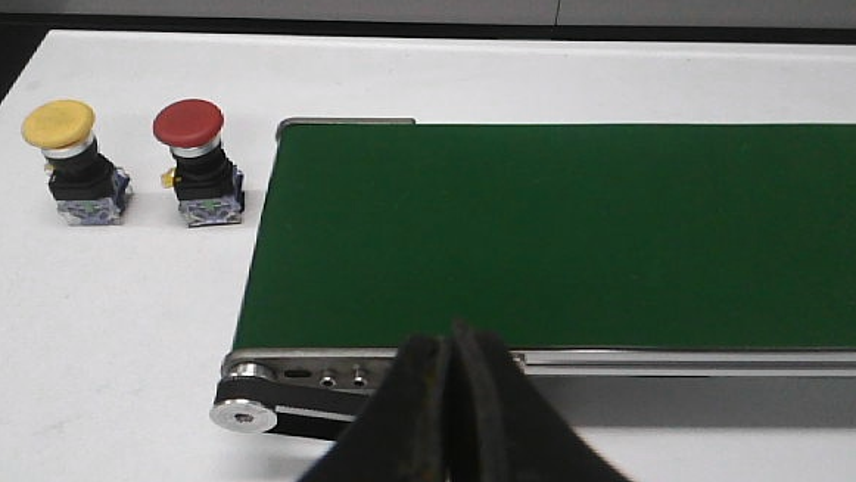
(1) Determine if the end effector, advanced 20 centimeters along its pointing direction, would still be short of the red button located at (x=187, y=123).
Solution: Yes.
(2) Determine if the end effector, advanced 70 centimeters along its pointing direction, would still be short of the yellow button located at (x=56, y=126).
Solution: No.
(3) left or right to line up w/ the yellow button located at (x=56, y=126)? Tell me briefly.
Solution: My answer: left.
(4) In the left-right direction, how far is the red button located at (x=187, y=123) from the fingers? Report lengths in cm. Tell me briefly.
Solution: 14.1 centimeters to the left.
